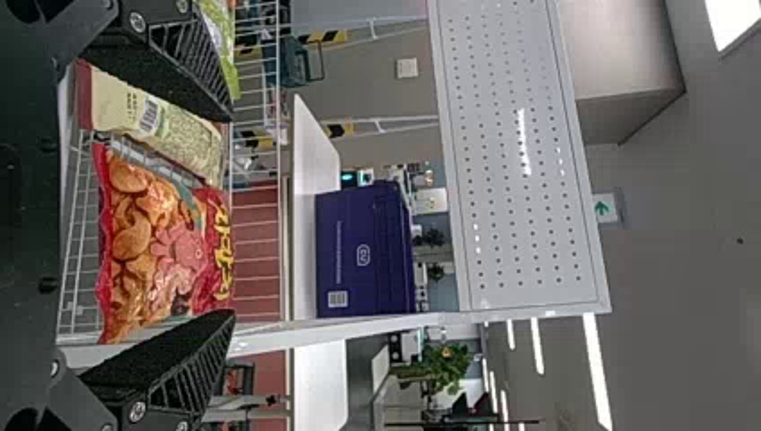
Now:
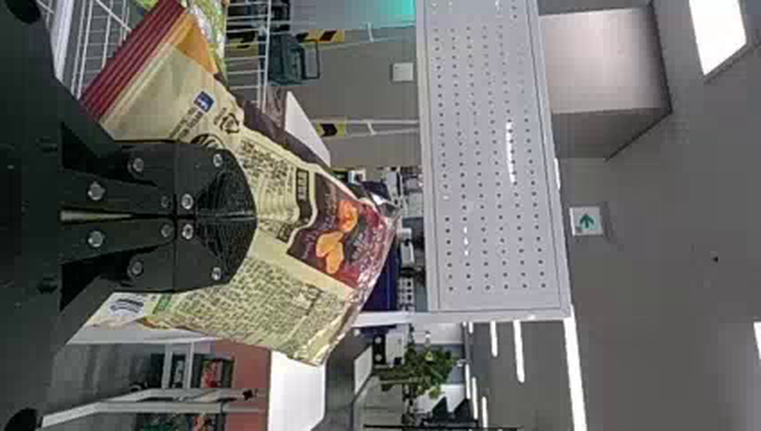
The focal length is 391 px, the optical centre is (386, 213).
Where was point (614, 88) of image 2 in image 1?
[624, 72]
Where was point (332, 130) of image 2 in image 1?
[340, 130]
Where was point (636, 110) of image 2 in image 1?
[649, 92]
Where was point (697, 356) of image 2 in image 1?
[725, 341]
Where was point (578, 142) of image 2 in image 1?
[592, 128]
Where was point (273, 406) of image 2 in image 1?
[298, 411]
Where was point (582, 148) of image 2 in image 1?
[594, 134]
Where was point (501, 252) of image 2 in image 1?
[532, 246]
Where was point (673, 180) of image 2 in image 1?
[691, 162]
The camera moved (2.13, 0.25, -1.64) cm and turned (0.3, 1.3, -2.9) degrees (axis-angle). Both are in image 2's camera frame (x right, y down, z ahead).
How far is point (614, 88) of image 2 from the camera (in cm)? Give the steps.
In image 1: (624, 72)
Lens distortion: small
Corrected for the turn = (624, 72) rotated by (-0.3, -1.3, 2.9) degrees = (618, 88)
Disparity in x = 618 - 614 = 4 px, too small to triangulate
Estimated depth ≈ 227.9 cm
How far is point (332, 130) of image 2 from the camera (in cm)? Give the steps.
In image 1: (340, 130)
Lens distortion: small
Corrected for the turn = (340, 130) rotated by (-0.3, -1.3, 2.9) degrees = (335, 129)
Disparity in x = 335 - 332 = 3 px, too small to triangulate
Estimated depth ≈ 250.1 cm
